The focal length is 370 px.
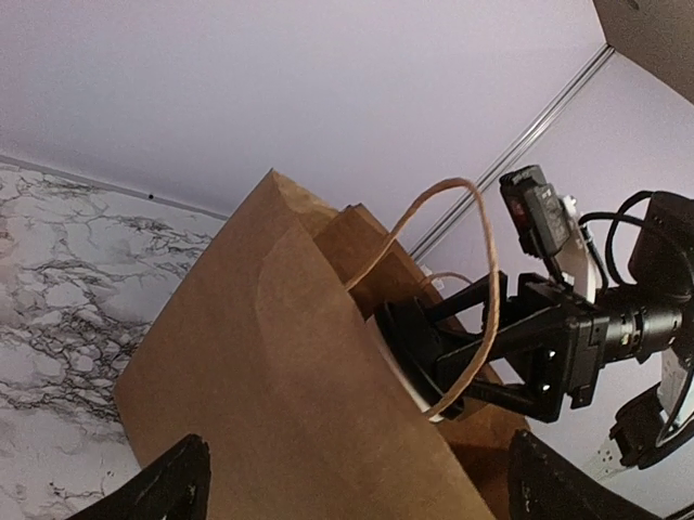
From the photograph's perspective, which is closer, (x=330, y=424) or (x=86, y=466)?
(x=330, y=424)

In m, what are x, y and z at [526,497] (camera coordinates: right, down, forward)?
(0.046, 0.062, 0.077)

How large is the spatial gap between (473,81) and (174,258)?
714 millimetres

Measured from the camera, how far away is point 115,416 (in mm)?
315

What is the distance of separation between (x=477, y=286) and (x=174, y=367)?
0.776 ft

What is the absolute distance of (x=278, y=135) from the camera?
0.654m

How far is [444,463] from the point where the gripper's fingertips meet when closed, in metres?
0.073

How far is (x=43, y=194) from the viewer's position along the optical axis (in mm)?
420

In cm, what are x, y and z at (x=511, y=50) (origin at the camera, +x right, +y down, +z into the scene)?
(36.2, -49.9, 68.7)

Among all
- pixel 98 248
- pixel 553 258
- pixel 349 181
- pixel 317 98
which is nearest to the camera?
pixel 553 258

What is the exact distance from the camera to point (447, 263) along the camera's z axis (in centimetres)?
105.2

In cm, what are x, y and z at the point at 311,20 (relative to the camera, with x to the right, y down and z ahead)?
(-6.9, -40.9, 50.9)

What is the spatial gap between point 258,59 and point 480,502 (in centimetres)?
63.3

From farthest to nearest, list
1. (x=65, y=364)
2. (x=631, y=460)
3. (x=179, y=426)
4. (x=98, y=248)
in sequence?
(x=98, y=248), (x=631, y=460), (x=65, y=364), (x=179, y=426)

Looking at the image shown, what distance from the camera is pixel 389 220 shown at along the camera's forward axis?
0.971 metres

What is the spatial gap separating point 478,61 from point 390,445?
31.32 inches

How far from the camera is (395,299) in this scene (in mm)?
308

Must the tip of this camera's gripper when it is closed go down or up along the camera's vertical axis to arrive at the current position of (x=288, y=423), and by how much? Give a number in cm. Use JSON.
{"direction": "down", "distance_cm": 3.2}

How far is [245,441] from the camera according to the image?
8.05 inches

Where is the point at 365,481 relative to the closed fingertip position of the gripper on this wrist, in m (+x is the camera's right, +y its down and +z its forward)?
(0.005, 0.053, 0.067)

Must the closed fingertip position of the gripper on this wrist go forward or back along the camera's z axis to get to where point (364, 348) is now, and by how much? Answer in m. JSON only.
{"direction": "forward", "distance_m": 0.078}

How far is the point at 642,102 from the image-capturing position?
0.682 metres

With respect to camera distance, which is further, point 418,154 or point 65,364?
point 418,154

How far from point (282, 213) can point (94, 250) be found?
40.5 centimetres

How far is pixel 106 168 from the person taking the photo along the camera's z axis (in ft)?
1.764

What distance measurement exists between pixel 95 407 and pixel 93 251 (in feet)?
0.775

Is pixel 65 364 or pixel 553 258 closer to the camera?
pixel 553 258
